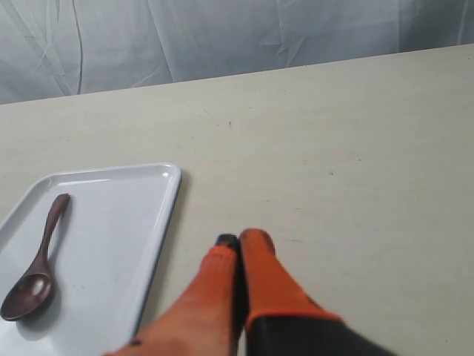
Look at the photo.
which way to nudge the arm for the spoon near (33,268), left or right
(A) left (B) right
A
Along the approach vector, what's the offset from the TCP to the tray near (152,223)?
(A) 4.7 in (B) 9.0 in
B
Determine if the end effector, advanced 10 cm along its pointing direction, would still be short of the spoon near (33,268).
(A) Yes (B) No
A
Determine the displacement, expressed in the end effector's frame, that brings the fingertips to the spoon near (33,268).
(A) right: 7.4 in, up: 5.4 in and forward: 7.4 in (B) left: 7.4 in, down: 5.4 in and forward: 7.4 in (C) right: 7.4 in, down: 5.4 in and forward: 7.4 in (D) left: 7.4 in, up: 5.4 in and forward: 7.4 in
B
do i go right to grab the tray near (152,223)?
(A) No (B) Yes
A
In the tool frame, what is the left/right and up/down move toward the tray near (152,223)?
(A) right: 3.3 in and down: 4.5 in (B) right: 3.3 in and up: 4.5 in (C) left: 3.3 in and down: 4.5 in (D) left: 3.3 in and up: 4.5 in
C
